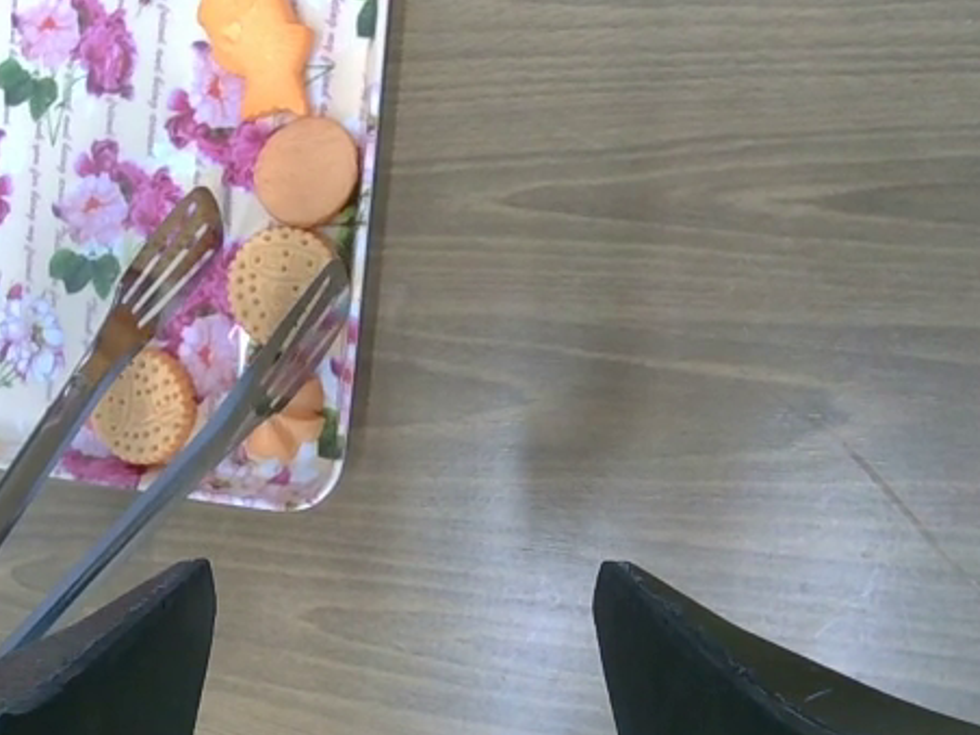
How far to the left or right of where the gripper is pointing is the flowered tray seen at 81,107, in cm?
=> I'd say 13.5 cm to the left.
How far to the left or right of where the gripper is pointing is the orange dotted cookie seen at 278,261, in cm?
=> I'd say 4.6 cm to the left.
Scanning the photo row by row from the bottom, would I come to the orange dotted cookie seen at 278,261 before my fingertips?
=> No.
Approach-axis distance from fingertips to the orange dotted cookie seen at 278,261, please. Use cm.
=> Close to 19.0 cm.
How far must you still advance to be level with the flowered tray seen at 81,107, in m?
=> 0.269 m along the approach axis.
